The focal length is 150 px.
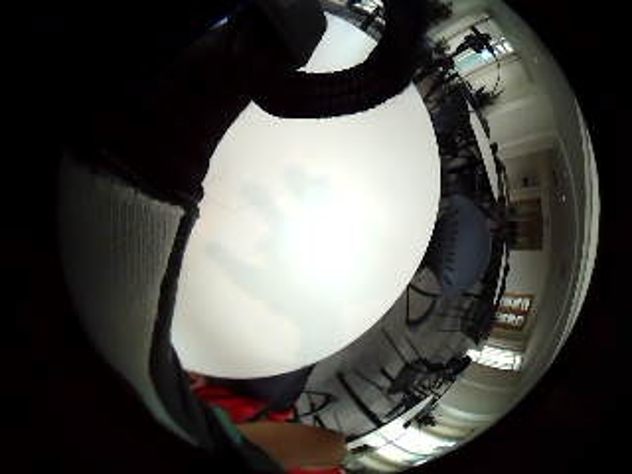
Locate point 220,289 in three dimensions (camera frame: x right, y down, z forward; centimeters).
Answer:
(-13.4, 8.2, 16.5)

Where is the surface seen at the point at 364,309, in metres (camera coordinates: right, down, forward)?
(0.077, 0.144, 0.238)

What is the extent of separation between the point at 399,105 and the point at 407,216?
27.1cm

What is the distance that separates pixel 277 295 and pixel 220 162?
193mm

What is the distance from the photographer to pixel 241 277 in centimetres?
17.6

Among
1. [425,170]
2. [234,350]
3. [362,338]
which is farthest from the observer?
[362,338]

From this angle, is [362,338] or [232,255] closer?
[232,255]

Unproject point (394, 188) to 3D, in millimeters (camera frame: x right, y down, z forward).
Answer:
(140, -76, 264)

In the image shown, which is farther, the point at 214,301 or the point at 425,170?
the point at 425,170

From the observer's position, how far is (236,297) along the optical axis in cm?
17.1

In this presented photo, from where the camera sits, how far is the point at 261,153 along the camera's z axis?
0.178 m

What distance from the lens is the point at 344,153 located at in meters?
0.223

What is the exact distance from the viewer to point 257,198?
18.4cm

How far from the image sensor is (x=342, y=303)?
0.730 feet

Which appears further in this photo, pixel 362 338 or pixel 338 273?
pixel 362 338

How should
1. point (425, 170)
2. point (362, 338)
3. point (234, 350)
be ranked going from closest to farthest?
1. point (234, 350)
2. point (425, 170)
3. point (362, 338)

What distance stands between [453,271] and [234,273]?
0.886 m

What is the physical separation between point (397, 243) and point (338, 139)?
8.64 inches

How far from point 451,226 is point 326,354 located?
0.838 meters

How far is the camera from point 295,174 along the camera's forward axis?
19.9 centimetres

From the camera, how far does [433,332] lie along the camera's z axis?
76.14 inches

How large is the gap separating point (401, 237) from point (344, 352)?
172.2cm

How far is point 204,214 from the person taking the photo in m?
0.160
